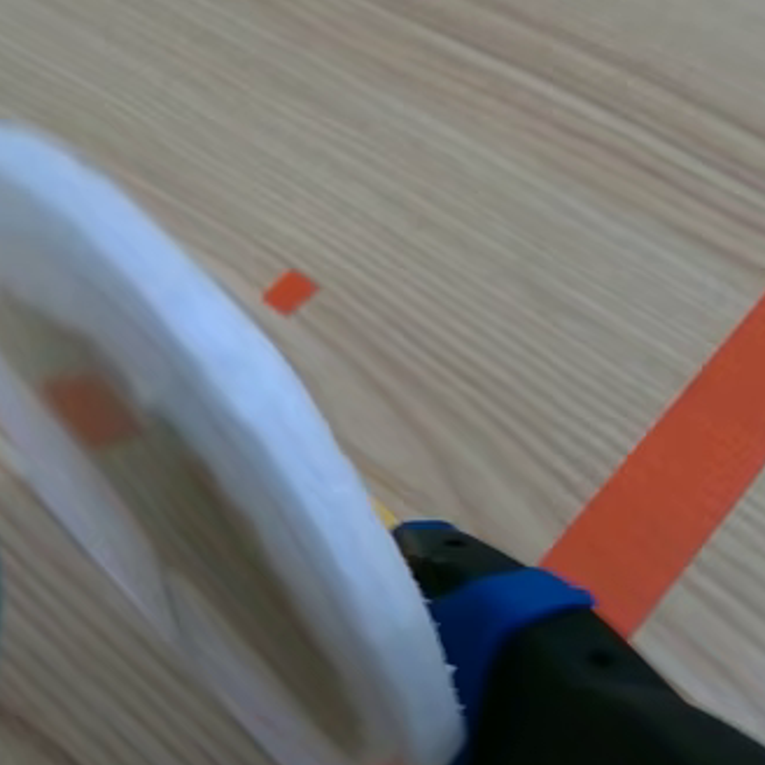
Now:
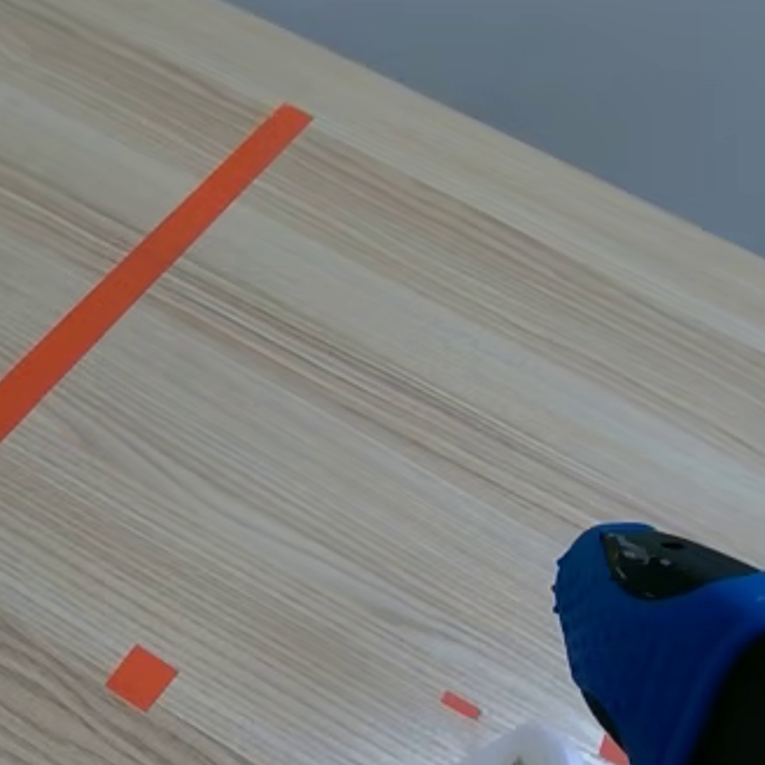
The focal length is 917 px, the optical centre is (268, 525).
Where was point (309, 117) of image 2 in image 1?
out of view
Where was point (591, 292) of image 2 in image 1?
out of view
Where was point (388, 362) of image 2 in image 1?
out of view
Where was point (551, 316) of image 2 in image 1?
out of view
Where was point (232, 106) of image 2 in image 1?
out of view
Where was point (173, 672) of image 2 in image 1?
out of view
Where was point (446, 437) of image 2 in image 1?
out of view
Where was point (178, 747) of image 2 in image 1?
out of view
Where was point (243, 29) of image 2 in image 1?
out of view
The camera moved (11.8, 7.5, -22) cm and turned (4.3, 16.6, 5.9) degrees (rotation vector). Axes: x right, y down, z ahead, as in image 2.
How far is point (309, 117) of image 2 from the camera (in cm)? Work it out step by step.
Match in image 1: out of view, so can't triangulate
Depth ≈ 50.8 cm
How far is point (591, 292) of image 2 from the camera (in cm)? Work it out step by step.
Match in image 1: out of view, so can't triangulate
Depth ≈ 47.0 cm
